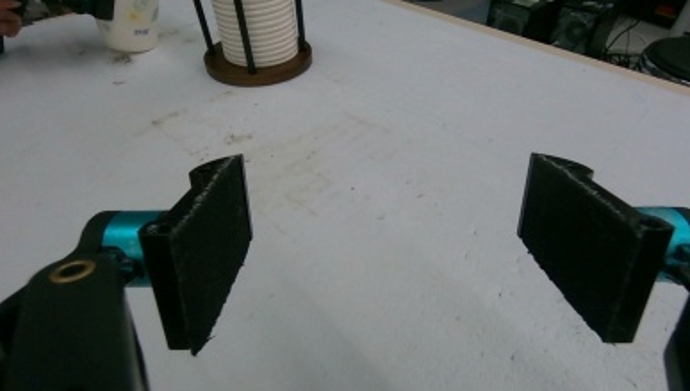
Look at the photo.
### Could you check which is nearer to the camera, pixel (x=450, y=206) or the cup @ (x=136, y=18)?
pixel (x=450, y=206)

### Which one is farther, camera-wise: pixel (x=116, y=293) or pixel (x=286, y=59)?
pixel (x=286, y=59)

### Quick check: how far is the cup @ (x=136, y=18) from pixel (x=325, y=274), in inches?
13.9 inches

### Estimate how far pixel (x=116, y=293) lies from pixel (x=286, y=36) in the physical scene. [inches]
13.5 inches

### Estimate the true distance between pixel (x=450, y=206) and pixel (x=630, y=290). [inches]
6.7 inches

### Is pixel (x=630, y=290) nearer to the camera than pixel (x=286, y=36), or the other way round?
pixel (x=630, y=290)

### Distance from camera: which is greater, pixel (x=116, y=36) or pixel (x=325, y=274)?
pixel (x=116, y=36)

